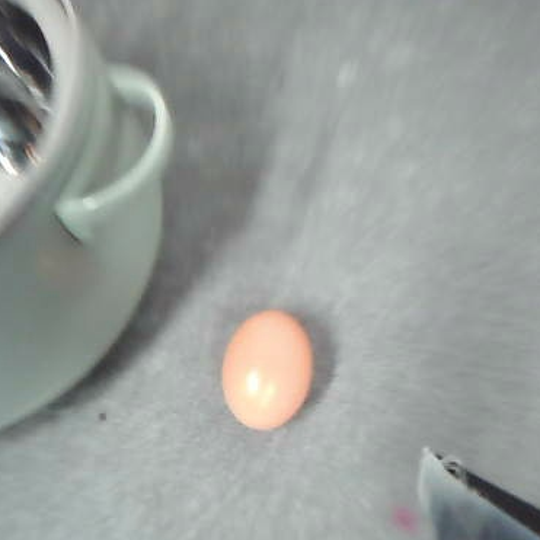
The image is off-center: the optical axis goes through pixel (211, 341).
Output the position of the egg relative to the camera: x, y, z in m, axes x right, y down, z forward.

0.026, 0.013, 0.302

